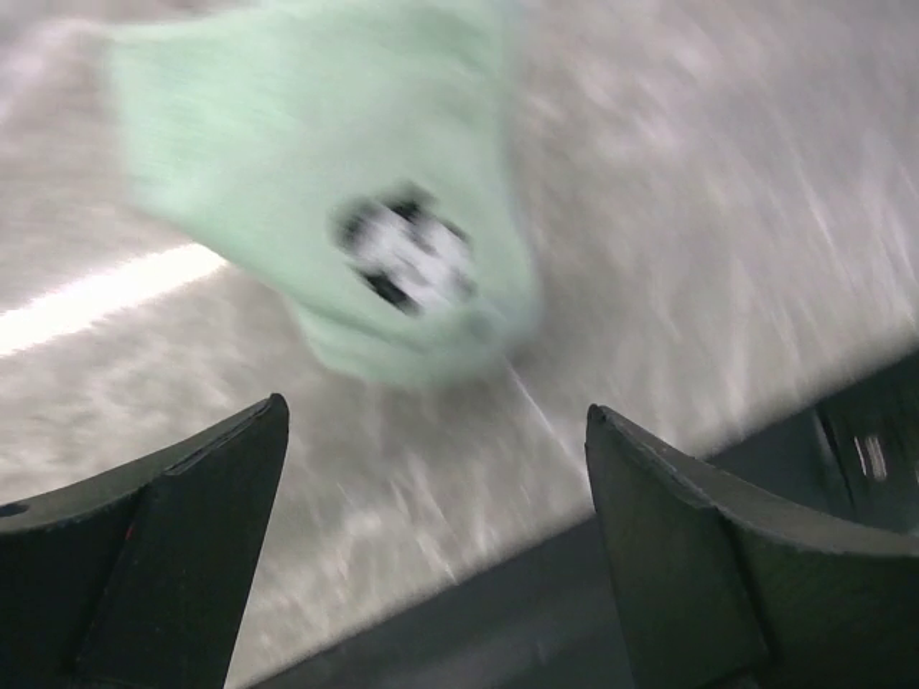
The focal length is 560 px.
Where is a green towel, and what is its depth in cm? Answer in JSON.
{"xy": [320, 139], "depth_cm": 26.4}
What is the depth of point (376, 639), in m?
0.287
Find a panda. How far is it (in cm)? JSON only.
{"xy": [407, 254], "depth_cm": 27.6}
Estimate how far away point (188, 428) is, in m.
0.262
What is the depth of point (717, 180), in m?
0.310
